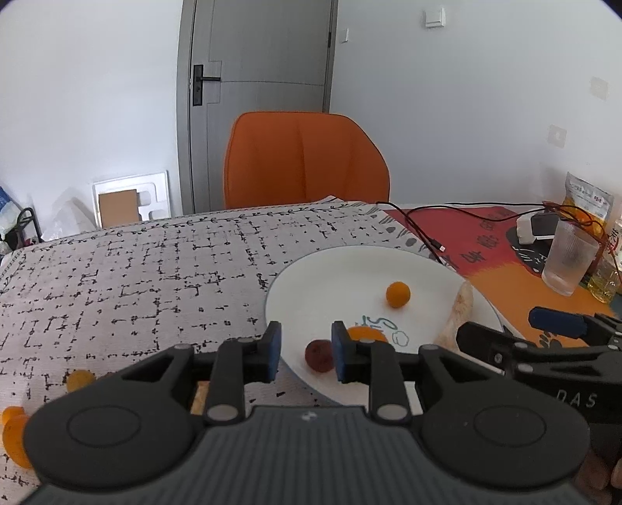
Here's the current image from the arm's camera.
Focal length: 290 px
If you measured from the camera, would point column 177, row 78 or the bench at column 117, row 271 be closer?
the bench at column 117, row 271
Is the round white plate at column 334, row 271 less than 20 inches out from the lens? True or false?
true
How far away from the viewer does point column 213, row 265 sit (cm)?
about 31.9 centimeters
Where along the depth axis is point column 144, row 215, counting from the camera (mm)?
about 1450 millimeters
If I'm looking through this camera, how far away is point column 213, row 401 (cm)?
about 6.3 centimeters
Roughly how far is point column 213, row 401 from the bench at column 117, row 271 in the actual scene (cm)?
about 30.8 centimeters
